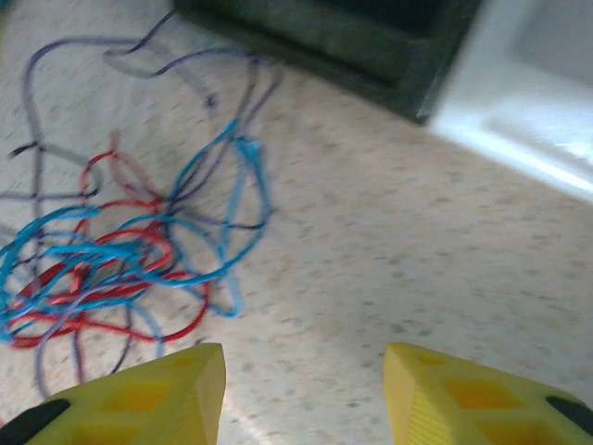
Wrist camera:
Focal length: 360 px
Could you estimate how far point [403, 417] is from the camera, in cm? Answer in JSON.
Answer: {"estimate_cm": 7.7}
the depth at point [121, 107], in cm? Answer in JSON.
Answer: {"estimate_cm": 19.2}
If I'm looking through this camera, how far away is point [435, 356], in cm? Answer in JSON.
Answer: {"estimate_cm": 8.1}
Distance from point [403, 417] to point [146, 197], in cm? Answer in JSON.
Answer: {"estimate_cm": 15.2}
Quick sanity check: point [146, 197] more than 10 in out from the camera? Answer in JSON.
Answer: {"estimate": false}
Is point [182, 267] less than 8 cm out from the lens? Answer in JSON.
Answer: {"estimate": false}
